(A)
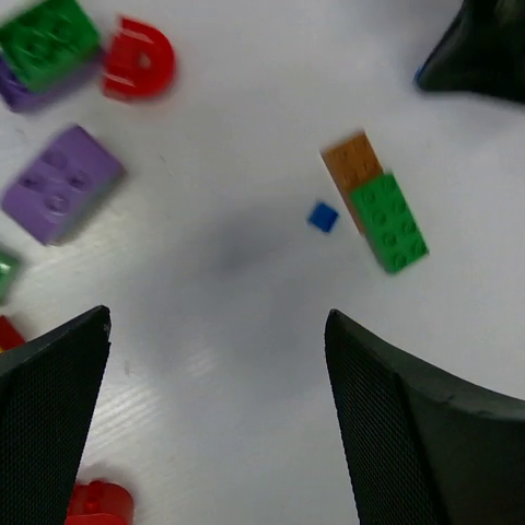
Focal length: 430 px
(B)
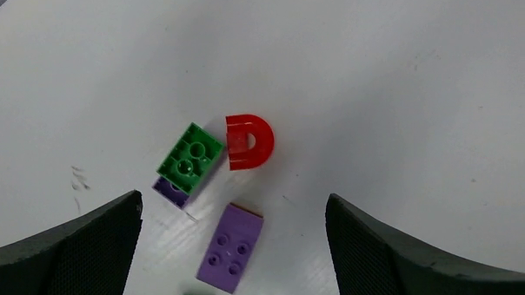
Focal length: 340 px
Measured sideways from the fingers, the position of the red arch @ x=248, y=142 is 0.7 centimetres to the right.
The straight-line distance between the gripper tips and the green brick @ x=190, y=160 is 12.3 centimetres.
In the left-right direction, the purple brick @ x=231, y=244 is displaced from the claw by 0.5 centimetres to the left.
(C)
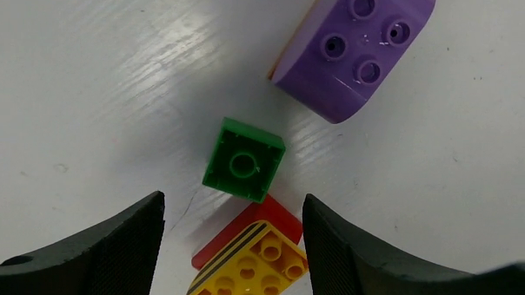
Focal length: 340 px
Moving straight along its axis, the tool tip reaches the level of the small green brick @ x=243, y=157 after 2.5 centimetres.
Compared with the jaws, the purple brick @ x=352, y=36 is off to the right.
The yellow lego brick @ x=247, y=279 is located 4.3 centimetres from the end effector's fingertips.
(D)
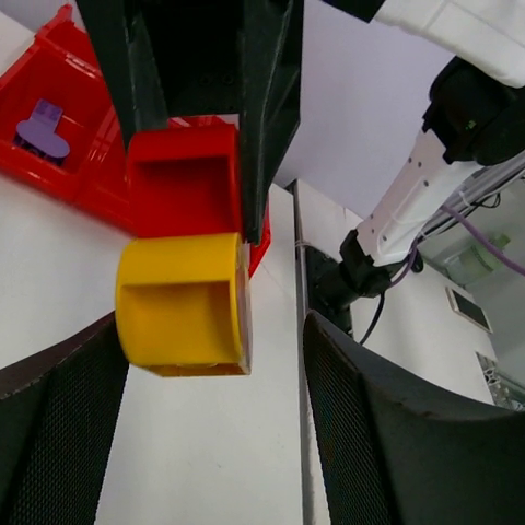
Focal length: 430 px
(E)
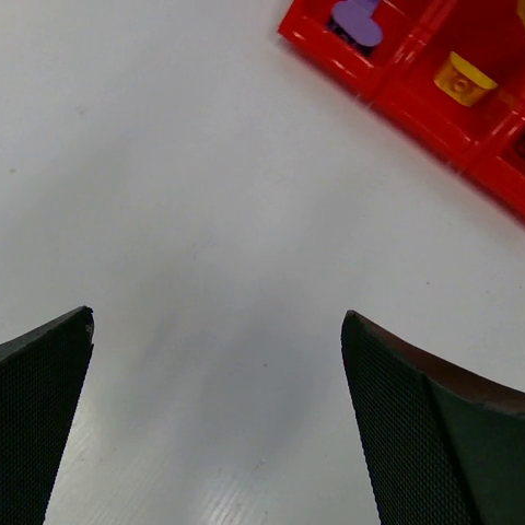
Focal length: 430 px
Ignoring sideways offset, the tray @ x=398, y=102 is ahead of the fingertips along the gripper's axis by 31.7 centimetres.
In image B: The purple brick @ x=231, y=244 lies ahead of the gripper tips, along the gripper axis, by 2.9 centimetres.
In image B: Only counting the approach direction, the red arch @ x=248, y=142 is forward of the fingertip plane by 11.7 centimetres.
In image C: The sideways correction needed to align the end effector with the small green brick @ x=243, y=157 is 0.5 centimetres to the right.
